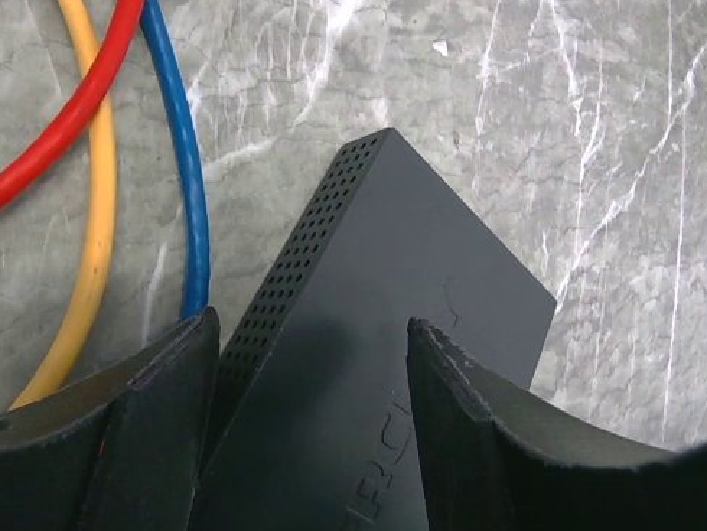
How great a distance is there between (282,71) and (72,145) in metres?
0.070

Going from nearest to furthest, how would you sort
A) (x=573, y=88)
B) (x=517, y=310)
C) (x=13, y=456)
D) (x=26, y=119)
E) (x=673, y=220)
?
(x=13, y=456)
(x=26, y=119)
(x=517, y=310)
(x=573, y=88)
(x=673, y=220)

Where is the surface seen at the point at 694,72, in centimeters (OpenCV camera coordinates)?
(22.4, -12.6, 37.3)

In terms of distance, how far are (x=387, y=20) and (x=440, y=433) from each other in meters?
0.159

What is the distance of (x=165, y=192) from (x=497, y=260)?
10.7 centimetres

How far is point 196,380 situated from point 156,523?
33 mm

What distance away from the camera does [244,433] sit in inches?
5.18

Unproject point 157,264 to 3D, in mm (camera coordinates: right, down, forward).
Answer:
(-53, 0, 150)

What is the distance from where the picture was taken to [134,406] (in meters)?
0.088

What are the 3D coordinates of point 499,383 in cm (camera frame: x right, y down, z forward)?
(2.6, 2.1, 10.0)

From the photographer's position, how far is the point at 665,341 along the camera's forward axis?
0.321m

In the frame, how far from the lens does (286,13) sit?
181 mm

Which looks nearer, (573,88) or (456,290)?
(456,290)

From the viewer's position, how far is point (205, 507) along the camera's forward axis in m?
0.124

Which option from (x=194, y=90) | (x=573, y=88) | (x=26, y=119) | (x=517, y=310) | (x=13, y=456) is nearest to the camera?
(x=13, y=456)

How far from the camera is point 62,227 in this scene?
13.6cm

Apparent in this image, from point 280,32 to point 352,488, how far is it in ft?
0.456

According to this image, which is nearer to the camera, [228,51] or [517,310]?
[228,51]

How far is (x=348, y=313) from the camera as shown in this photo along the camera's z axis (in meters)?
0.152

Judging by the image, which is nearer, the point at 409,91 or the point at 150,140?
the point at 150,140

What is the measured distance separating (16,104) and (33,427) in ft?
0.303

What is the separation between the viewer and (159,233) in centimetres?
15.1

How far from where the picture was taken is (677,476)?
0.130 feet
